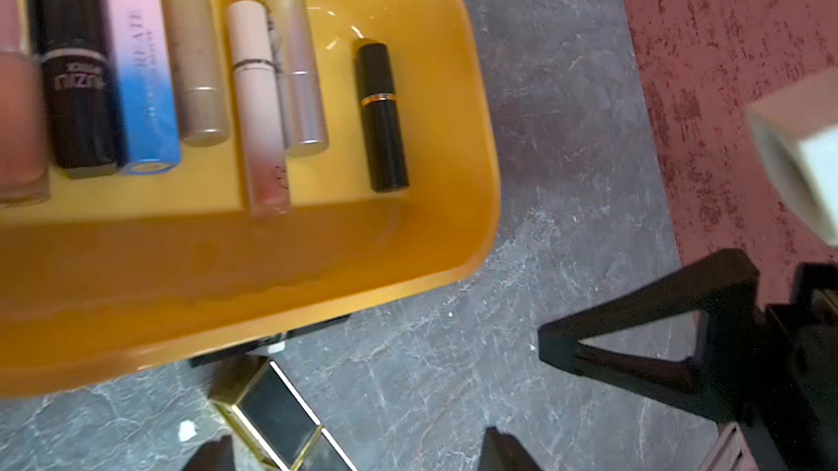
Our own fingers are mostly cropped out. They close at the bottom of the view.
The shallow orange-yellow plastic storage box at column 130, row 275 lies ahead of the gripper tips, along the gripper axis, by 3.2 in.
